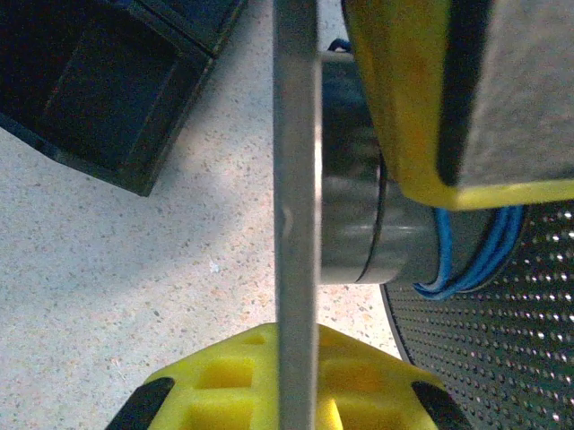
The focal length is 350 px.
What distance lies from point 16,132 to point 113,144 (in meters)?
0.077

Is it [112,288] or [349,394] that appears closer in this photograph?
[349,394]

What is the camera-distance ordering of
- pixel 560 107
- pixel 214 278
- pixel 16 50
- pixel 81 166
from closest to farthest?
1. pixel 560 107
2. pixel 81 166
3. pixel 214 278
4. pixel 16 50

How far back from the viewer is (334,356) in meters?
0.072

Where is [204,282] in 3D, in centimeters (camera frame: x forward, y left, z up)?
(27.8, 6.6, -5.4)

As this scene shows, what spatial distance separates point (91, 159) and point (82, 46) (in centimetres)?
16.5

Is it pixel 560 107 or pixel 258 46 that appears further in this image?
pixel 258 46

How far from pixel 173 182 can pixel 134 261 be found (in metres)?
0.076

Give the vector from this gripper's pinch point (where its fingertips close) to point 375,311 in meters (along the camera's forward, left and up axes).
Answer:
(0.150, -0.060, -0.033)

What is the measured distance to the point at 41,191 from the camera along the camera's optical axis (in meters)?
0.333

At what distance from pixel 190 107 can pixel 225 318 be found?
166 mm

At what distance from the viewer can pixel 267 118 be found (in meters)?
0.282

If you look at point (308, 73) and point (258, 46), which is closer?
point (308, 73)

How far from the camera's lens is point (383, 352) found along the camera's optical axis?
0.074 metres

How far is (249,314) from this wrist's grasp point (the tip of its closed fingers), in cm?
18.0

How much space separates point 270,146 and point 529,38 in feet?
0.848

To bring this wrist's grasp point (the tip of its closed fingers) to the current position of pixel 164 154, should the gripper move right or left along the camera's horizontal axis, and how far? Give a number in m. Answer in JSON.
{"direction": "left", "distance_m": 0.096}

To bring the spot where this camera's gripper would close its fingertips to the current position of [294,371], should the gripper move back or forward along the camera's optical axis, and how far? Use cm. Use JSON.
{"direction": "back", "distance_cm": 4.6}

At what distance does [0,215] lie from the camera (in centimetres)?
34.3

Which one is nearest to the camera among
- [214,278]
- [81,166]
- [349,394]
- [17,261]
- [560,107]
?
[560,107]

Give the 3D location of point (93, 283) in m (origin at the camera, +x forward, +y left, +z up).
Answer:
(0.305, 0.170, -0.061)

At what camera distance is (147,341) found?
0.285 m

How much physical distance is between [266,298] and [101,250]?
0.158 m

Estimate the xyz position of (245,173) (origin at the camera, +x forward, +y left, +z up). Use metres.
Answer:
(0.281, 0.033, 0.033)

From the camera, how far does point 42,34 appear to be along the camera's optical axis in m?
0.310

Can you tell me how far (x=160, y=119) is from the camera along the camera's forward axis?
26.2cm

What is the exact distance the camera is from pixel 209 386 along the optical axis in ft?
0.219
